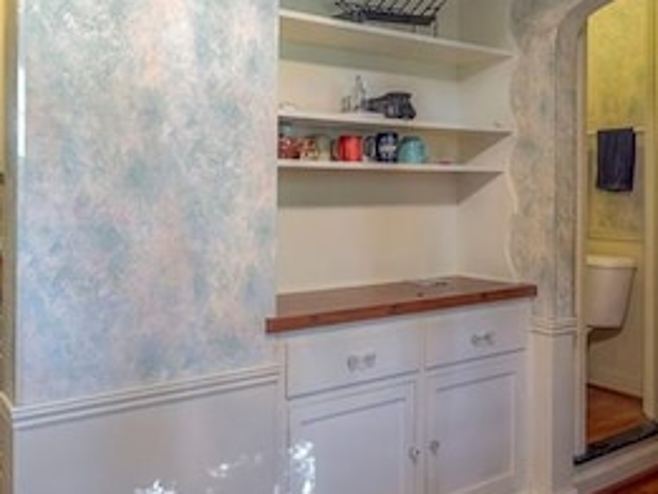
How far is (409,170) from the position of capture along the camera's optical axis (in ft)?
9.03

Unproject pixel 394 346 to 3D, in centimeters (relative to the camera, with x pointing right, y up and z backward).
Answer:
(23, -34, -247)

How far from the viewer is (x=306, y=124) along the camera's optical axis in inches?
108

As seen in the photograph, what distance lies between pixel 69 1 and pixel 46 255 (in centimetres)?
65

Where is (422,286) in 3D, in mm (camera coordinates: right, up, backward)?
(382, -155, -2909)

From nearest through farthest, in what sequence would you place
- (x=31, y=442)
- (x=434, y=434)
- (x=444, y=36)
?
(x=31, y=442) → (x=434, y=434) → (x=444, y=36)

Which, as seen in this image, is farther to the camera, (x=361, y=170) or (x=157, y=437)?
(x=361, y=170)

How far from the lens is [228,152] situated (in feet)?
6.74

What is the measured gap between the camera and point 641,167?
4.12 metres

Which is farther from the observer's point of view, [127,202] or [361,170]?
[361,170]

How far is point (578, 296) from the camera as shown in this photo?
294cm

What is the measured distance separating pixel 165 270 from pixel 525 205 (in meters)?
1.62

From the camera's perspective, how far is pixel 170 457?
78.2 inches

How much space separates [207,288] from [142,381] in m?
0.32

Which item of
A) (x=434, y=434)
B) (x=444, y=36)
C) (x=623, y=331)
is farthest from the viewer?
(x=623, y=331)

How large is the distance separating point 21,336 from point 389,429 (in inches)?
51.0

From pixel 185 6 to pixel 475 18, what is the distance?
1.60m

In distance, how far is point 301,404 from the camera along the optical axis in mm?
2259

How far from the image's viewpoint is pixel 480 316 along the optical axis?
2.72m

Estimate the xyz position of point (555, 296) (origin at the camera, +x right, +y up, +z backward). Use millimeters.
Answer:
(908, -191, -2840)

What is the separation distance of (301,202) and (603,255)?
244 centimetres

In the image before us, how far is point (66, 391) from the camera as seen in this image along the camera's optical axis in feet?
5.92

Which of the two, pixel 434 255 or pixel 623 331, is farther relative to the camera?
pixel 623 331
